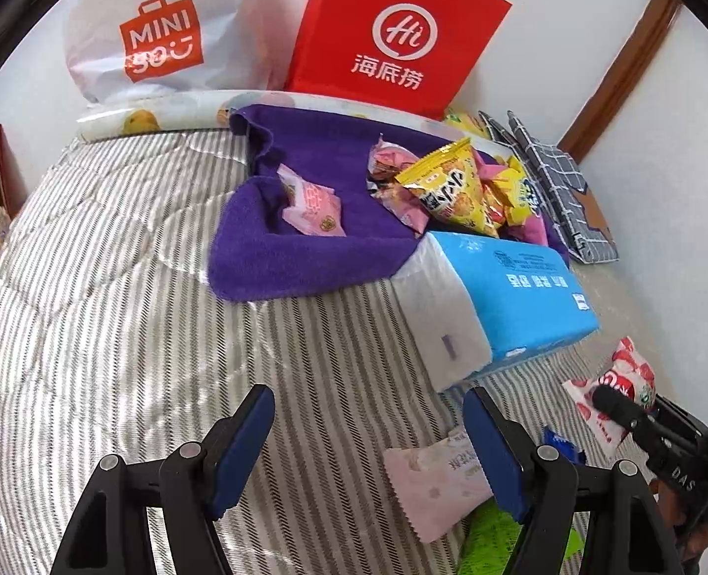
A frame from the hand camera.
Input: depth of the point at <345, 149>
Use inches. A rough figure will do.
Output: 12 inches
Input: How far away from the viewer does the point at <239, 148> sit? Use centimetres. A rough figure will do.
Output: 27 centimetres
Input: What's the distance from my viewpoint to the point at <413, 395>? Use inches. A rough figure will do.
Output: 7 inches
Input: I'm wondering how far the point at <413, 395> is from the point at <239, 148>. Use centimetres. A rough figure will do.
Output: 28 centimetres
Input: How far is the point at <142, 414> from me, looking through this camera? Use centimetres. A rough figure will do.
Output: 12 centimetres
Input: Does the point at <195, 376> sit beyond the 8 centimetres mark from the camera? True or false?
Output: true
